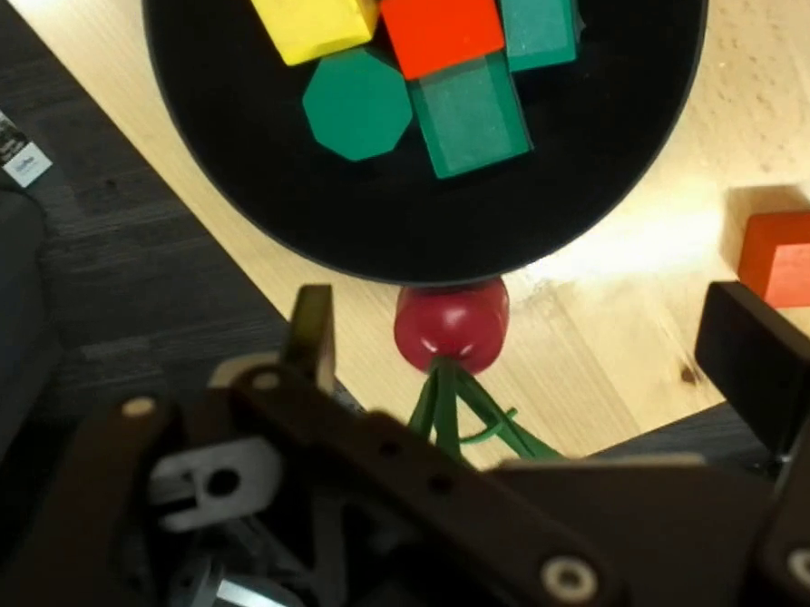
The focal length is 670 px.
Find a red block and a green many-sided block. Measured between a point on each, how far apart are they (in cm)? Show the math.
Red block: pixel (442, 18), depth ≈ 21.8 cm
Green many-sided block: pixel (357, 106), depth ≈ 23.2 cm
Gap across the image ≈ 3.8 cm
Depth gap = 23.2 - 21.8 = 1.4 cm
Total distance = √(gap across the image² + depth gap²) = √(3.8² + 1.4²) = 4.0 cm
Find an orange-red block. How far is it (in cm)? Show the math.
Location: (796, 245)
Edges: (794, 212), (798, 305)
Apparent span = √((798 - 794)² + (305 - 212)²) = 93 px
Real span ≈ 4.1 cm
Depth = focal length × real span / apparent span = 670 × 4.1 / 93 = 29.5 cm
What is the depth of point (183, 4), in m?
0.228
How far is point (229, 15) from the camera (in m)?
0.248
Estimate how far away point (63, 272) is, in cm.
134.3
